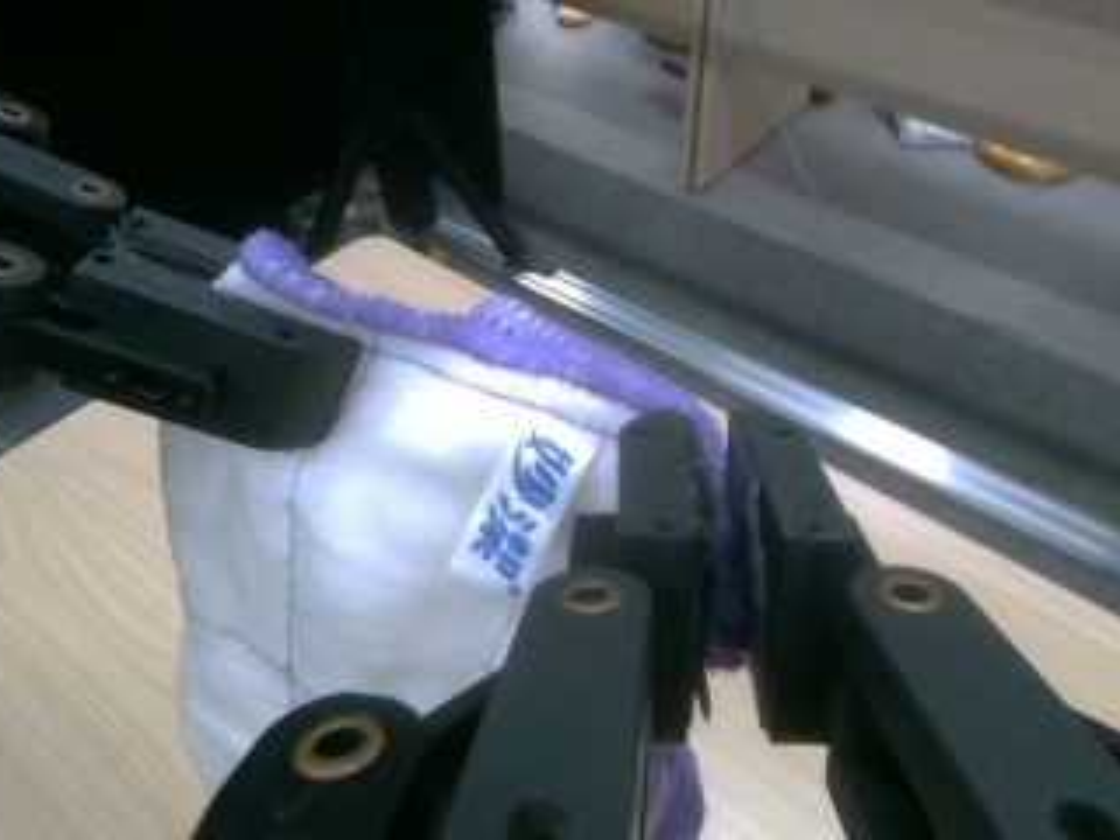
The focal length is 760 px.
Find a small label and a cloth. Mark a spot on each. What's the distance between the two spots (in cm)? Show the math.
Small label: at (544, 463), depth ~ 12.6 cm
Cloth: at (362, 547), depth ~ 13.4 cm
Difference across the image ~ 3.7 cm
Depth difference = 13.4 - 12.6 = 0.8 cm
Straight-line distance = sqrt(difference across the image**2 + depth difference**2) = sqrt(3.7**2 + 0.8**2) = 3.8 cm
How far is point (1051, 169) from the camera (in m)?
1.85
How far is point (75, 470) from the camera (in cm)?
48.6
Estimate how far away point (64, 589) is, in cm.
43.3
